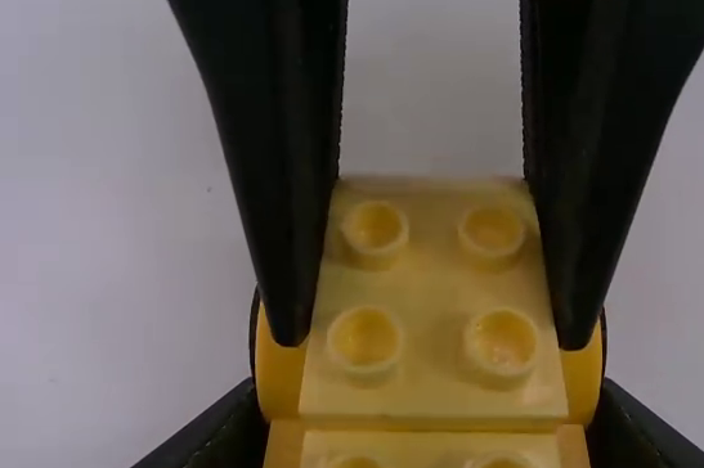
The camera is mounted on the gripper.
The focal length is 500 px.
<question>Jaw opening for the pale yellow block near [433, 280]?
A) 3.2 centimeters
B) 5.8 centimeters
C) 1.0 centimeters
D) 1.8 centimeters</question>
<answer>A) 3.2 centimeters</answer>
